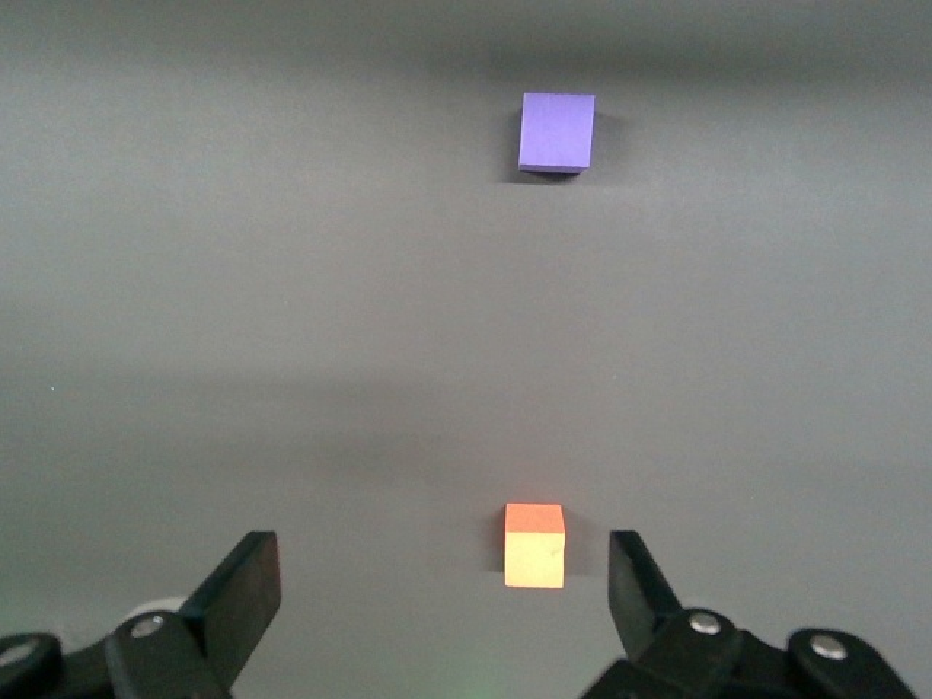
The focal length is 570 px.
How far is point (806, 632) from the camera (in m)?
0.104
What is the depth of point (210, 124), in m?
0.564
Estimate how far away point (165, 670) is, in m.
0.094
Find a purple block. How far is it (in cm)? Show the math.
Position in the image: (555, 120)
Edge pixels: (554, 173), (559, 94)
Apparent size = sqrt((559 - 554)^2 + (173 - 94)^2) = 79 px
Real size: about 6.5 cm
Distance from the camera = focal length * real size / apparent size = 570 * 6.5 / 79 = 46.9 cm
